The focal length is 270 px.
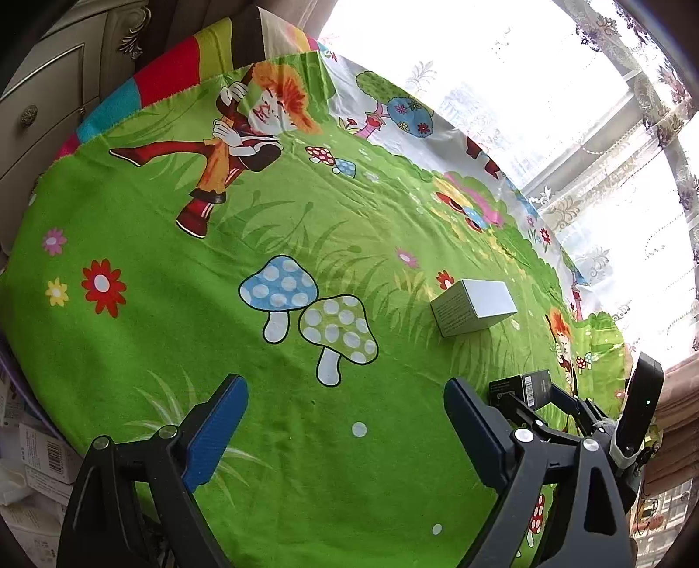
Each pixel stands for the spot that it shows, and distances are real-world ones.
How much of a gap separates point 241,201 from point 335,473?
207mm

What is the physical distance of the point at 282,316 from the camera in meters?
0.168

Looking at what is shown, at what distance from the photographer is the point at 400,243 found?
0.257 m

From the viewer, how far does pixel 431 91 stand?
0.392 meters

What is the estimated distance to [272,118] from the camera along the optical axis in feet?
0.829

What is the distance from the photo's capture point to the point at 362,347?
184mm

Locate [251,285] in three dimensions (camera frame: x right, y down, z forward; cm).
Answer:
(-6.0, -1.0, 16.7)

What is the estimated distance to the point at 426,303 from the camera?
0.767 ft

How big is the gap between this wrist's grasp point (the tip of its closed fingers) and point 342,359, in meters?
0.043

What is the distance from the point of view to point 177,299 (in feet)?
0.448

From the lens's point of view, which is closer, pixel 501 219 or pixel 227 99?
pixel 227 99

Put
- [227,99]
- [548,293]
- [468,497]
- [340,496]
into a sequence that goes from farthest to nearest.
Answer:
1. [548,293]
2. [227,99]
3. [468,497]
4. [340,496]

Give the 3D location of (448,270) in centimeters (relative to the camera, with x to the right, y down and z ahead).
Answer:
(11.1, -3.4, 27.3)

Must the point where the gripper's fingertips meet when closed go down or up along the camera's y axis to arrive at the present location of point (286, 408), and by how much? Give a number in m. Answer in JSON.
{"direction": "down", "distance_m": 0.026}

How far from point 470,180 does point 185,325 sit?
1.671ft

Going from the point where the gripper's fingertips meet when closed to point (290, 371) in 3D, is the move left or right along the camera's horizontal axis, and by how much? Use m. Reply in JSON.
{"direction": "left", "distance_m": 0.032}

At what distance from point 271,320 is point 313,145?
22.1 centimetres

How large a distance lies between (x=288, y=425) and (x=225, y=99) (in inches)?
11.65

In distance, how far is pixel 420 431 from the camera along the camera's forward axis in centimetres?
17.5

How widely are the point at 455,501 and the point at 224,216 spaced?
0.941ft

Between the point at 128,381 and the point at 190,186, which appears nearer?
the point at 128,381

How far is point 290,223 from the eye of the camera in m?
0.206

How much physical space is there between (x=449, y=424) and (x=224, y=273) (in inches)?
7.89

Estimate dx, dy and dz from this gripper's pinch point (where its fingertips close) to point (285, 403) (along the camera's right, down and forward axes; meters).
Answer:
(-0.034, 0.023, 0.014)

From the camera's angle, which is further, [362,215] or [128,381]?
[362,215]

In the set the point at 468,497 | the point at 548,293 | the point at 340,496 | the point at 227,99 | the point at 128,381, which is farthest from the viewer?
the point at 548,293

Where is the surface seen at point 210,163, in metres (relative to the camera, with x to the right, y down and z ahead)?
(-0.117, -0.121, 0.191)
